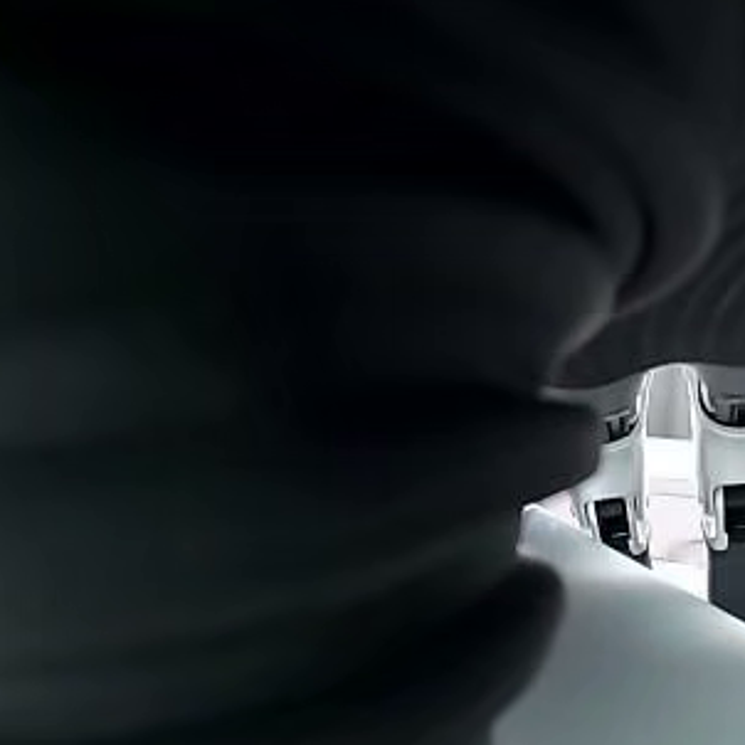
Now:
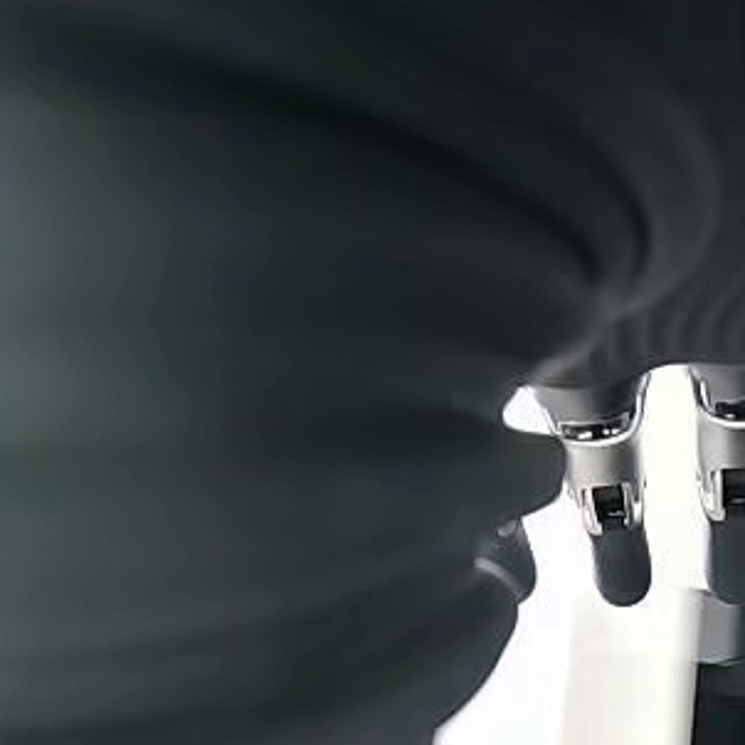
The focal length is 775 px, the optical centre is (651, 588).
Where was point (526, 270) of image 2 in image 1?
on the gripper
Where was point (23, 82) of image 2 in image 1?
on the gripper
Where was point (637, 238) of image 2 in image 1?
on the gripper
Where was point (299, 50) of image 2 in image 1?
on the gripper
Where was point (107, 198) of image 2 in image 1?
on the gripper
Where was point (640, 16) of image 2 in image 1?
on the gripper
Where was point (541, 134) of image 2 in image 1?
on the gripper
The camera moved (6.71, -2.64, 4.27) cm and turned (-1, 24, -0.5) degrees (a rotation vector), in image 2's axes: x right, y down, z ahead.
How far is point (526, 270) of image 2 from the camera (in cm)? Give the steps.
Match in image 1: it moves with the camera, so can't triangulate
Estimated depth: about 5.4 cm
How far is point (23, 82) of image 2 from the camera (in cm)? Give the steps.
Match in image 1: it moves with the camera, so can't triangulate
Estimated depth: about 3.4 cm
